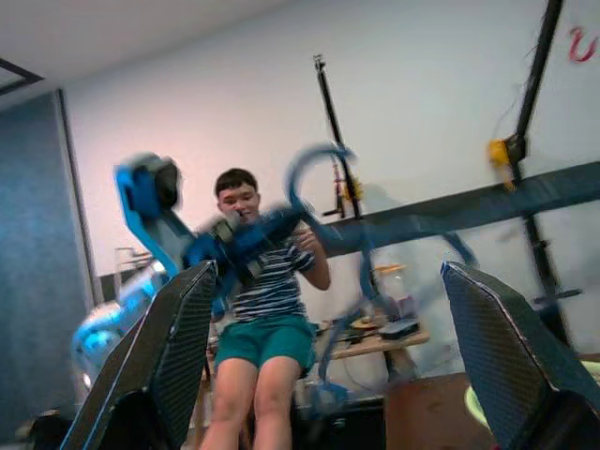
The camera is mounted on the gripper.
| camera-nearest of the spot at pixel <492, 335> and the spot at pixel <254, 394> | spot at pixel <492, 335> |
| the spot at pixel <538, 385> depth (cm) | 6.6 |
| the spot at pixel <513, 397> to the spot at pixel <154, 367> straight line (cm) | 6.8 |
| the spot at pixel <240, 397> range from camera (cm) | 116.0 |
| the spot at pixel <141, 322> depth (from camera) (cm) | 7.8 |
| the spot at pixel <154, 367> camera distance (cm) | 6.8 |
